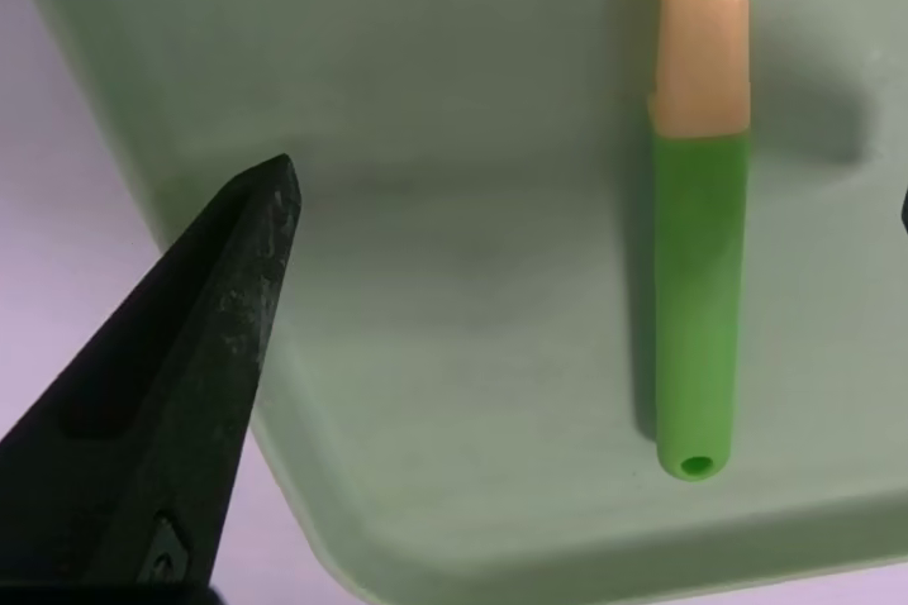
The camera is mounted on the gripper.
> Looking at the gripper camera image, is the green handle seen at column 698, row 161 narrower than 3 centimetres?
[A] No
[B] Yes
B
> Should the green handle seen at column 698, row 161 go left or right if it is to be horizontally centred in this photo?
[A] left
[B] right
A
